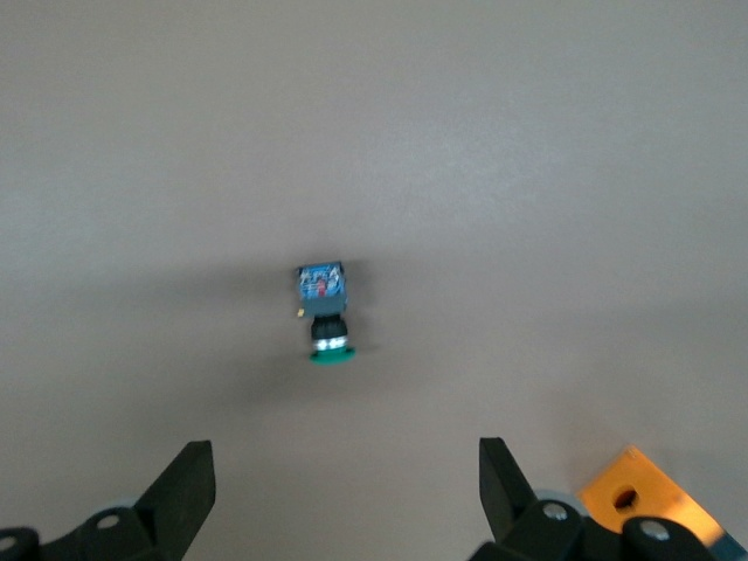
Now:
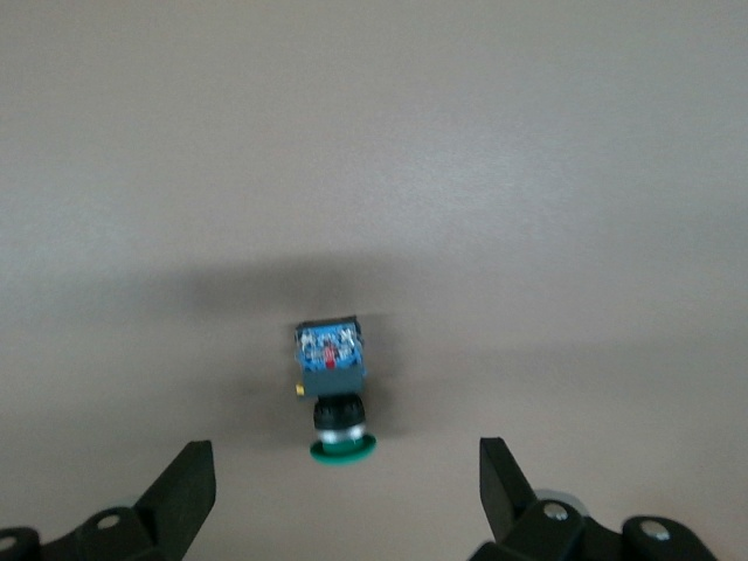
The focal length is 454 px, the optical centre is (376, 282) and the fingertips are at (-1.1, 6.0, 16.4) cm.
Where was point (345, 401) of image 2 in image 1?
[333, 319]
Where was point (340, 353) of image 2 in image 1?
[328, 285]
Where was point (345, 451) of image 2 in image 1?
[333, 354]
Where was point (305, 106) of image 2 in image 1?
[302, 108]
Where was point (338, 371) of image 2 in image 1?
[327, 298]
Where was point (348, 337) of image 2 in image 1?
[334, 273]
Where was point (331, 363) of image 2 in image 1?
[322, 292]
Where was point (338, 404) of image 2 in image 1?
[328, 322]
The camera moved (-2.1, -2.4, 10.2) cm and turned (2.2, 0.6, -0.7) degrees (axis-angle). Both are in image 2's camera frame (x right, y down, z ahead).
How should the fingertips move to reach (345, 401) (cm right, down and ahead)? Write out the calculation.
Match in image 1: (333, 319)
Lens distortion: small
Corrected for the turn = (333, 319) rotated by (-2.2, -0.6, 0.7) degrees = (327, 336)
Parallax in y = 336 − 401 = -65 px
Pixels from centre = 336 − 282 = 54 px
Depth = (focal length × move down − pixels from centre × move ahead) ÷ parallax = (454 × (-2.4) − 54 × 10.2) ÷ (-65) = (-1089.6 − 550.8) ÷ (-65) = -1640.4 ÷ (-65) = 25.2 cm
Right of the camera = (x − centre x) × depth ÷ focal length = (345 − 376) × 25.2 ÷ 454 = -1.7 cm
Down from the camera = (y − centre y) × depth ÷ focal length = (401 − 282) × 25.2 ÷ 454 = 6.6 cm
From the fingertips = (right, down, depth) − fingertips = (-1.7, 6.6, 25.2) − (-1.1, 6.0, 16.4) = (-0.6, 0.6, 8.8) cm
Between the fingers? no
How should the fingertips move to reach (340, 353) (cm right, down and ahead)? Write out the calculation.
Match in image 1: (328, 285)
Lens distortion: small
Corrected for the turn = (328, 285) rotated by (-2.2, -0.6, 0.7) degrees = (323, 302)
Parallax in y = 302 − 353 = -51 px
Pixels from centre = 302 − 282 = 20 px
Depth = (focal length × move down − pixels from centre × move ahead) ÷ parallax = (454 × (-2.4) − 20 × 10.2) ÷ (-51) = (-1089.6 − 204) ÷ (-51) = -1293.6 ÷ (-51) = 25.4 cm
Right of the camera = (x − centre x) × depth ÷ focal length = (340 − 376) × 25.4 ÷ 454 = -2.0 cm
Down from the camera = (y − centre y) × depth ÷ focal length = (353 − 282) × 25.4 ÷ 454 = 4.0 cm
From the fingertips = (right, down, depth) − fingertips = (-2.0, 4.0, 25.4) − (-1.1, 6.0, 16.4) = (-0.9, -2.0, 9.0) cm
Between the fingers? no
